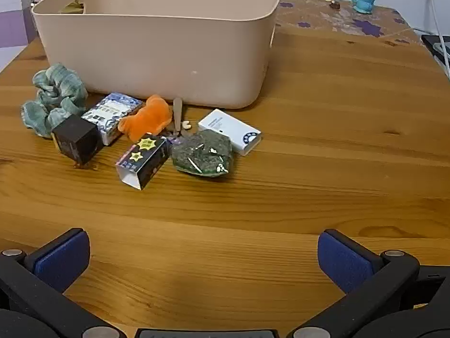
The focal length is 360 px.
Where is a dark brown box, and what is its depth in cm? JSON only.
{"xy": [77, 140], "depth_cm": 33.8}
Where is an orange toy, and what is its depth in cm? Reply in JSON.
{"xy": [147, 117], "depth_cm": 36.7}
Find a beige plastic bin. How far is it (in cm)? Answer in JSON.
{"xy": [159, 38], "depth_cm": 35.4}
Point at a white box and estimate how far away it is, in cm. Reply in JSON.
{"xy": [228, 131], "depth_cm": 37.2}
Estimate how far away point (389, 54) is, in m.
0.54
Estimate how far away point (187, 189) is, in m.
0.33
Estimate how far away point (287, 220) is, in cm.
30.5
